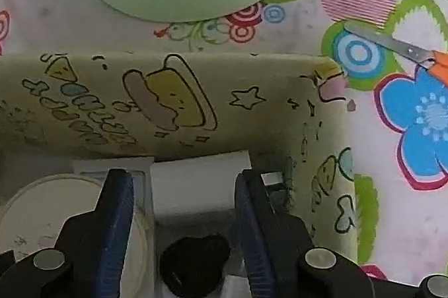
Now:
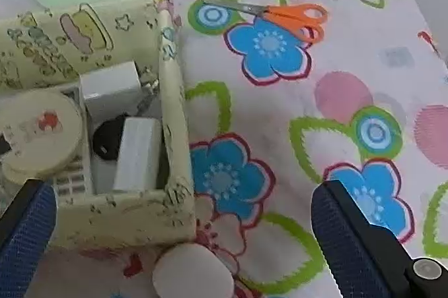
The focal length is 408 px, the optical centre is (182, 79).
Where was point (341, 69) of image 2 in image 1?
out of view
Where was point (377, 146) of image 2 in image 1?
out of view
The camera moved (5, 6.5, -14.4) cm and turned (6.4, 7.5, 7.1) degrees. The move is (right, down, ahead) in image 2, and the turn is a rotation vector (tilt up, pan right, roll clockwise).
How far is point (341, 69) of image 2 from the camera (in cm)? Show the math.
In image 1: out of view, so can't triangulate
Depth ≈ 35.4 cm
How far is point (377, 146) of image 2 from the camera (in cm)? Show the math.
In image 1: out of view, so can't triangulate
Depth ≈ 30.6 cm
